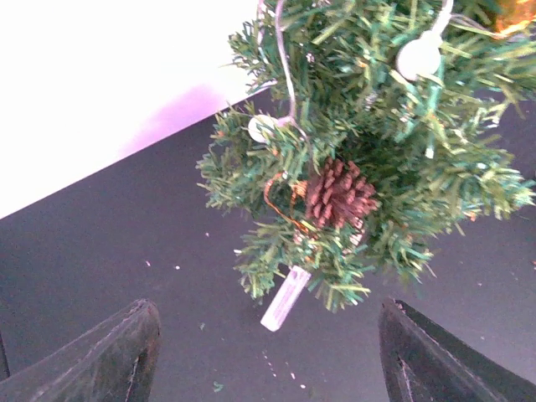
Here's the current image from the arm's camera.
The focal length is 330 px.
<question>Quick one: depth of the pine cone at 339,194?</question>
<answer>The camera is 0.19 m from the pine cone at 339,194.</answer>
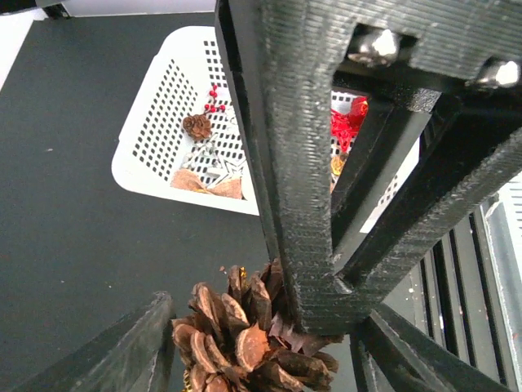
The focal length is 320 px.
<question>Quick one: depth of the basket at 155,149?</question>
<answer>The camera is 0.44 m from the basket at 155,149.</answer>
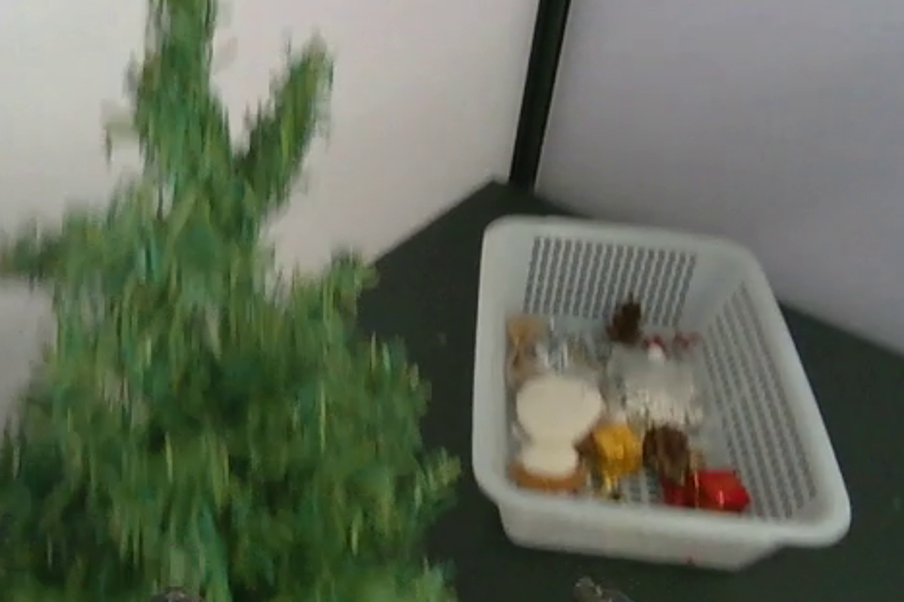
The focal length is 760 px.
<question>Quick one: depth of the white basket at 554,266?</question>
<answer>The camera is 0.77 m from the white basket at 554,266.</answer>
